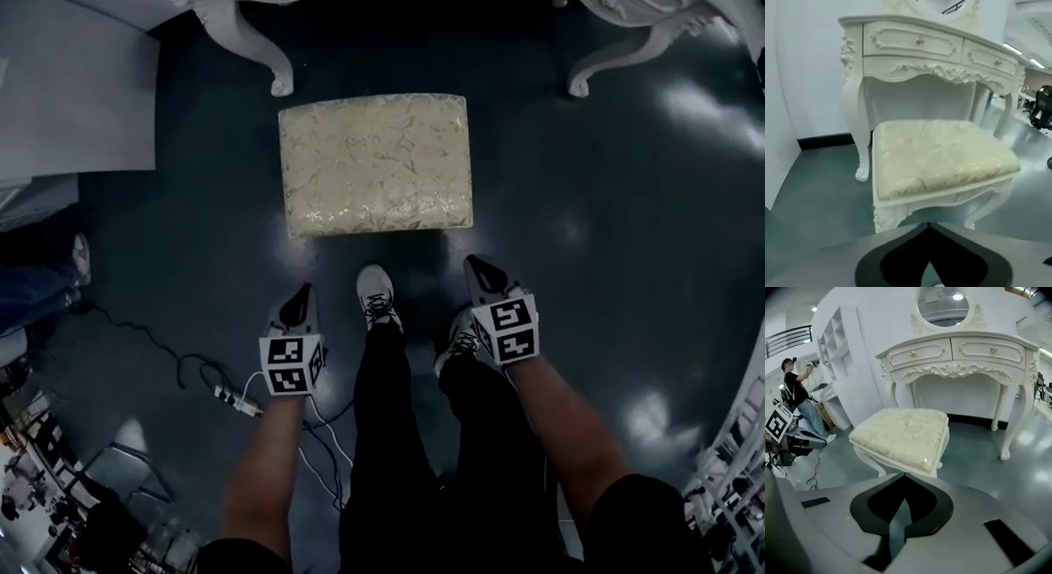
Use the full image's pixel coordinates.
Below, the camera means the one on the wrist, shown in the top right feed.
which one is more distant the point at (869, 207) or the point at (889, 224) point at (869, 207)
Would you say the point at (1037, 187) sits under 0.5 meters away from the camera? no
How much farther than the point at (955, 164) is the point at (1009, 209) from the camera (meters)? Roughly is fine. 0.30
Quick sanity check: the point at (952, 190) more than 0.1 meters out from the camera? yes
how far away is the point at (1012, 203) from the camera in this shot
Use meters. Roughly is fine. 0.58
